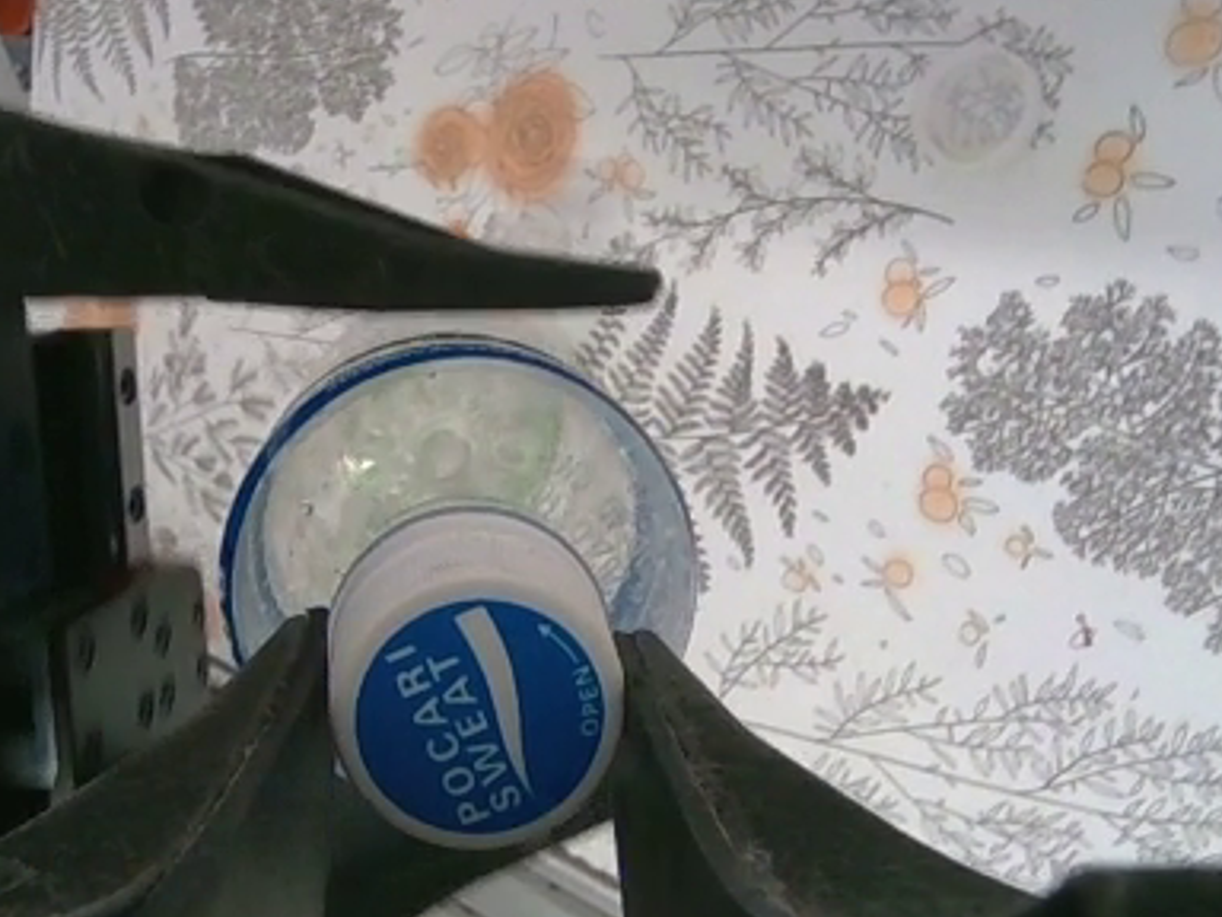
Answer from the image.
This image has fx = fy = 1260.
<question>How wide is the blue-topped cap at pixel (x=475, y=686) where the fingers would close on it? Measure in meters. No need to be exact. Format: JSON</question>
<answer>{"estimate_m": 0.03}</answer>
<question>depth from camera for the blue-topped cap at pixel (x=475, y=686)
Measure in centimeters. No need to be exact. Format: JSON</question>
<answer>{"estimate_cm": 12}</answer>
